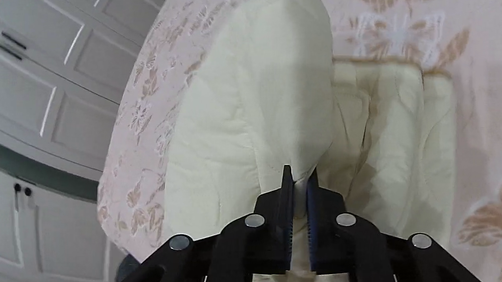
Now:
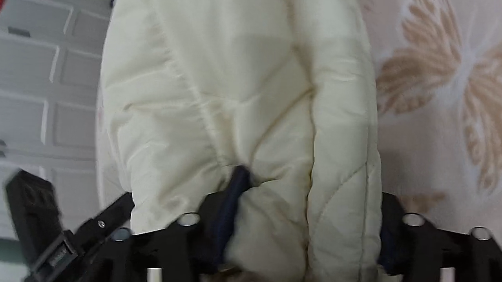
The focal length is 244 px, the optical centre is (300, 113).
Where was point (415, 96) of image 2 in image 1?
[486, 237]
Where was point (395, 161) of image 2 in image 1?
hidden
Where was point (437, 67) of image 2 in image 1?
out of view
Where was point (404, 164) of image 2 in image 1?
hidden
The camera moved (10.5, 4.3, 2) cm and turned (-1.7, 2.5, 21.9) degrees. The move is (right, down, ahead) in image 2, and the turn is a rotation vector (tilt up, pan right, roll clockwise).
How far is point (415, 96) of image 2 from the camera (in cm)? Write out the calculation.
Same point in image 1: (486, 237)
Lens distortion: too large to triangulate
Depth by eye: about 11.8 cm
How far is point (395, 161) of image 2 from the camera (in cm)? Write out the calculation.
Same point in image 1: hidden, so can't triangulate
Depth by eye: about 11.8 cm
